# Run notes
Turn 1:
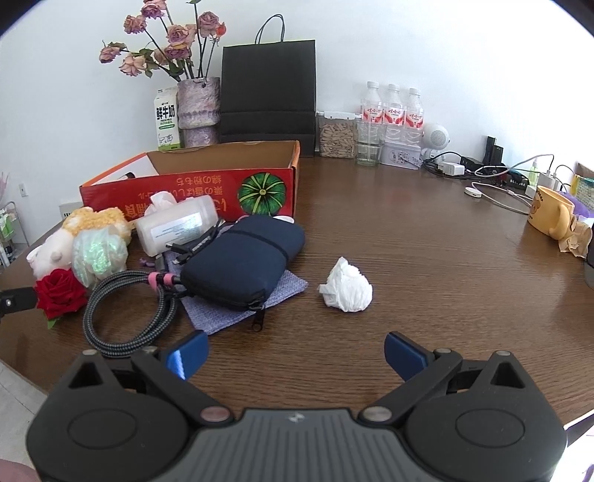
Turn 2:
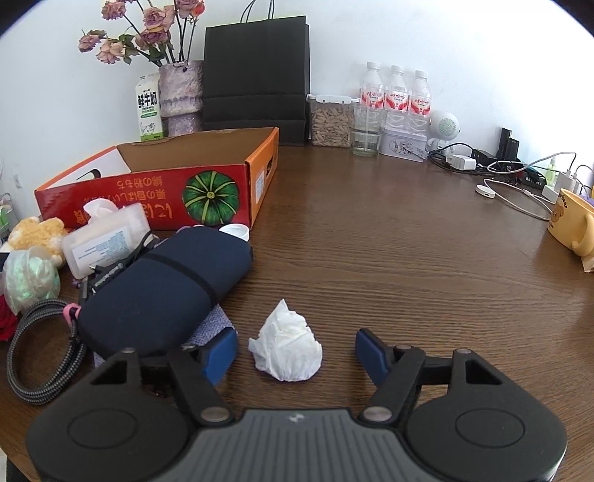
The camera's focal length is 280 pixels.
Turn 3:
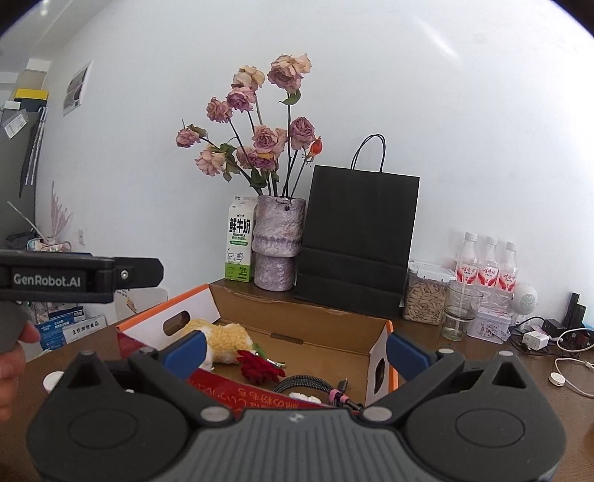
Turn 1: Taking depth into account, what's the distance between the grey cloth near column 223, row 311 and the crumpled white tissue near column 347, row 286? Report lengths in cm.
approximately 9.7 centimetres
